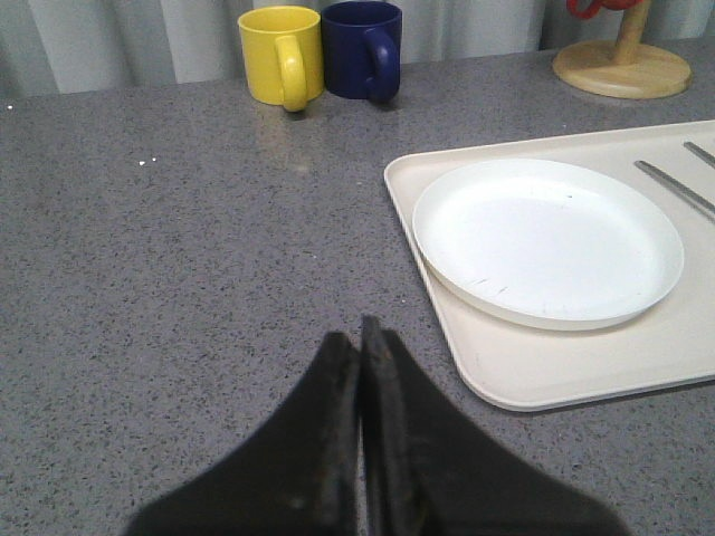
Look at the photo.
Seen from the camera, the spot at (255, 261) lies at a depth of 40.6 cm.
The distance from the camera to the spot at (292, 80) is 54.9 cm.
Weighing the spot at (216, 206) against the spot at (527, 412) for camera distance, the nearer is the spot at (527, 412).
